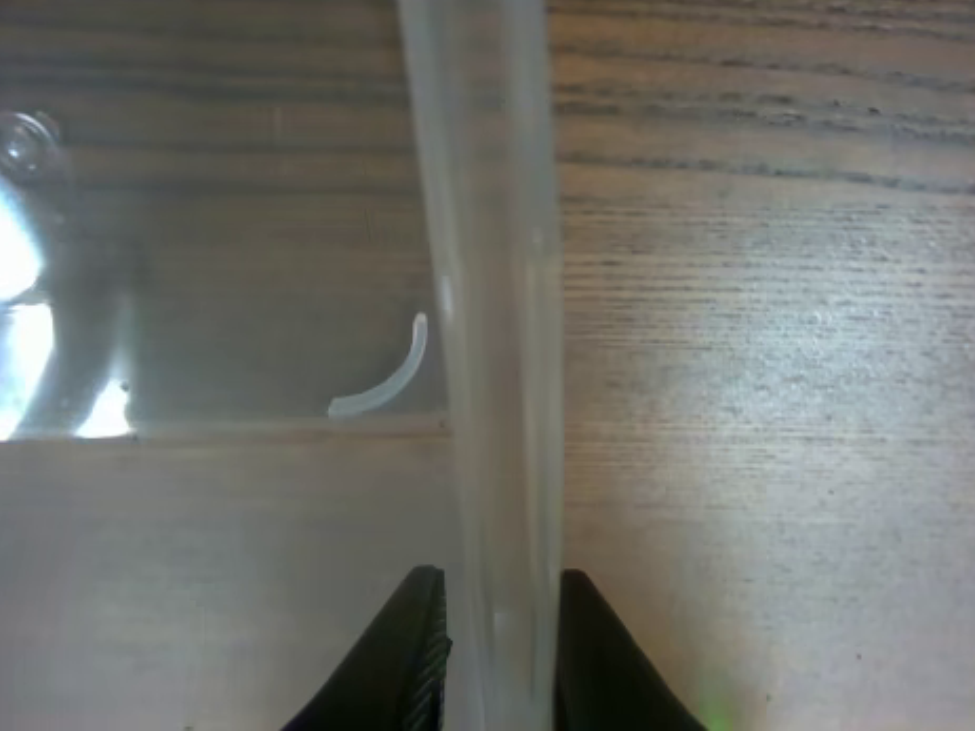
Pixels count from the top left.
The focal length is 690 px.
Should the TCP slide left or right to align with the container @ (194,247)?
Left.

Teleop check — nudging the hand 0.1m forward, would it still be short of the container? Yes or no?
No.

Relative to the claw's center line in the wrist camera, how far up or down is the container? Give it in m.
Up: 0.028m.

